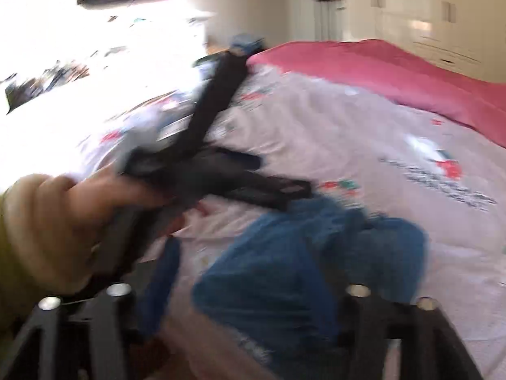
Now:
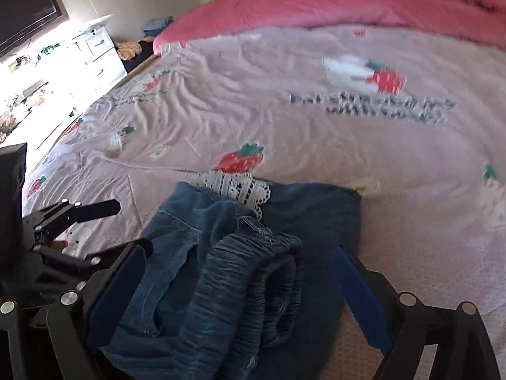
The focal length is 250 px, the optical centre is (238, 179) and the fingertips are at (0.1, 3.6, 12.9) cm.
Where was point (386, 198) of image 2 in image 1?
[437, 249]
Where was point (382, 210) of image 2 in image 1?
[434, 256]
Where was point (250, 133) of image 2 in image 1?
[347, 172]
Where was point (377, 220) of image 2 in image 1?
[431, 262]
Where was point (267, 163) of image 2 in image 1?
[361, 199]
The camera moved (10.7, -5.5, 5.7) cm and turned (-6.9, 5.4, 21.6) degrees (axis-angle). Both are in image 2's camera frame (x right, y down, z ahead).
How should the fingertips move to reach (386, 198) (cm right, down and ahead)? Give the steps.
In image 1: (437, 249)
Lens distortion: too large to triangulate
Estimated depth ≈ 20.6 cm
Right of the camera ≈ 14.0 cm
Down from the camera ≈ 1.8 cm
Offset = (right, down, depth) − fingertips = (14.0, 1.8, 20.6) − (0.1, 3.6, 12.9) = (13.9, -1.8, 7.7) cm
Would closing now pinch that exact spot? no
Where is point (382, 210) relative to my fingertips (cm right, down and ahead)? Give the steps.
In image 1: (434, 256)
Lens distortion: too large to triangulate
Estimated depth ≈ 19.8 cm
Right of the camera ≈ 13.1 cm
Down from the camera ≈ 2.8 cm
Offset = (right, down, depth) − fingertips = (13.1, 2.8, 19.8) − (0.1, 3.6, 12.9) = (13.0, -0.8, 6.9) cm
Would closing now pinch that exact spot? no
